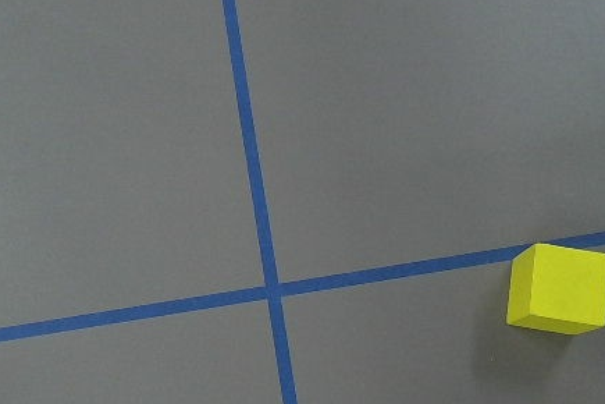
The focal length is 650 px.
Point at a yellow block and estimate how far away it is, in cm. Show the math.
Position in the image: (558, 289)
Edges: (554, 332), (563, 246)
Span in the image = sqrt((563 - 554)^2 + (332 - 246)^2) = 86 px
Physical span ≈ 6.0 cm
Distance = focal length * physical span / span in the image = 650 * 6.0 / 86 = 45.3 cm
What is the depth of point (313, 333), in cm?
47.2
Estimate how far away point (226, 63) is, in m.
0.511
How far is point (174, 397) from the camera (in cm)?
46.5
